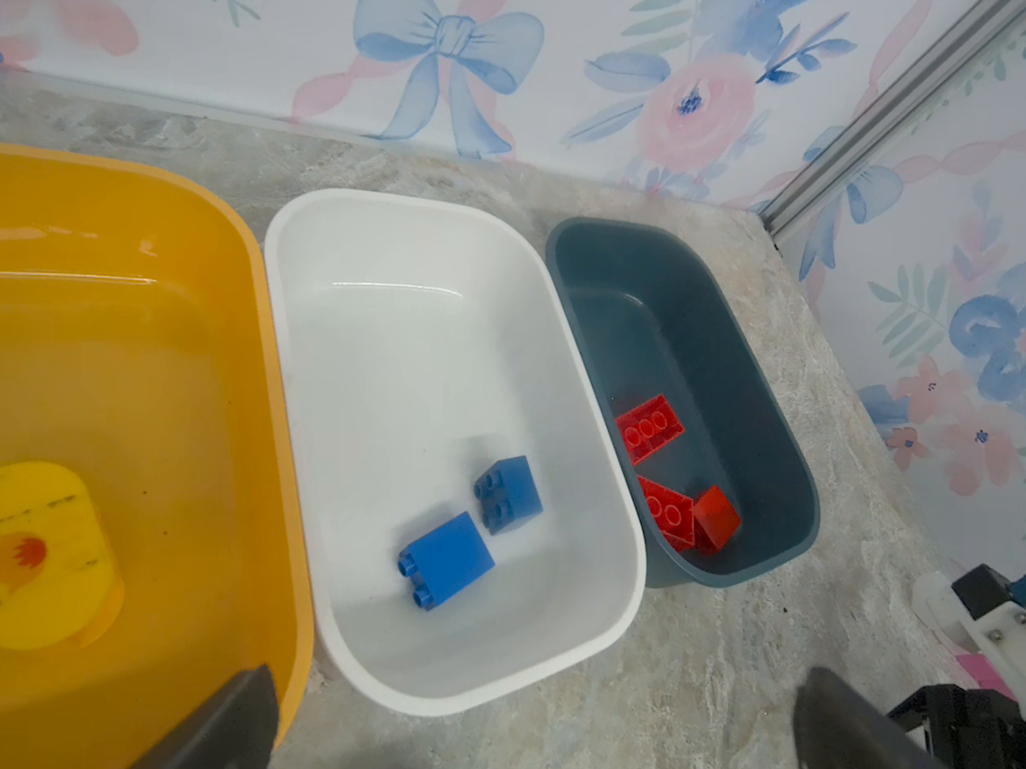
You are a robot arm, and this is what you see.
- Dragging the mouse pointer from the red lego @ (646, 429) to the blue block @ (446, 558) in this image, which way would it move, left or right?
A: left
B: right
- A
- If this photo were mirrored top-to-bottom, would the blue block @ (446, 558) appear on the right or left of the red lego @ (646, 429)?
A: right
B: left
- B
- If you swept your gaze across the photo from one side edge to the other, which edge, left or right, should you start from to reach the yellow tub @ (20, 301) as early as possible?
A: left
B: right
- A
